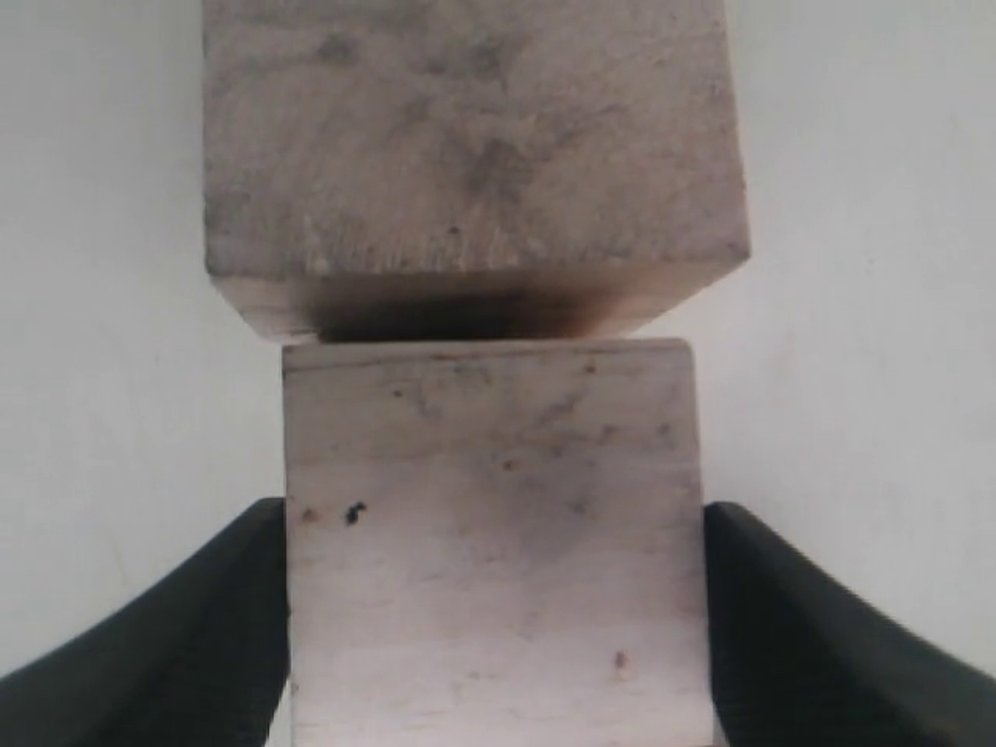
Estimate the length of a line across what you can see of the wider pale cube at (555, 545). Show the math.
Real span ~ 5.1 cm
Opposite edges: (290, 551), (700, 542)
Span in the image = sqrt((700 - 290)**2 + (551 - 542)**2) = 410 px
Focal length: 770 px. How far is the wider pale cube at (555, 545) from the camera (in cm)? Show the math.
Depth = focal length * real span / span in the image = 770 * 5.1 / 410 = 9.6 cm
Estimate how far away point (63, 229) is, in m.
0.183
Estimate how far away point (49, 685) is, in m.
0.068
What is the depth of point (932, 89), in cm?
21.0
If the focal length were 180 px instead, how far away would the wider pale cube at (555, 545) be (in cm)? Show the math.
Depth = focal length * real span / span in the image = 180 * 5.1 / 410 = 2.2 cm
